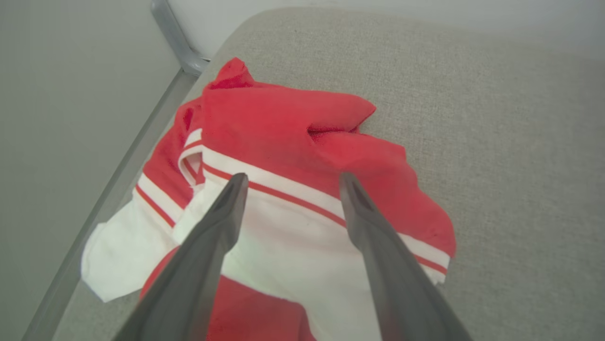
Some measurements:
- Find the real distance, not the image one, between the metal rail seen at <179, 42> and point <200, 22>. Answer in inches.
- 3.0 inches.
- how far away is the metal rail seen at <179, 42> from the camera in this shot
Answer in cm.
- 57.9 centimetres.
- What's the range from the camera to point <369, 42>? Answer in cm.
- 28.8 centimetres.
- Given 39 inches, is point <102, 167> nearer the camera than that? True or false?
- True.
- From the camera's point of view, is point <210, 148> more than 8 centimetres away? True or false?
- True.
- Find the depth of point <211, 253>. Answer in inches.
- 2.7 inches.
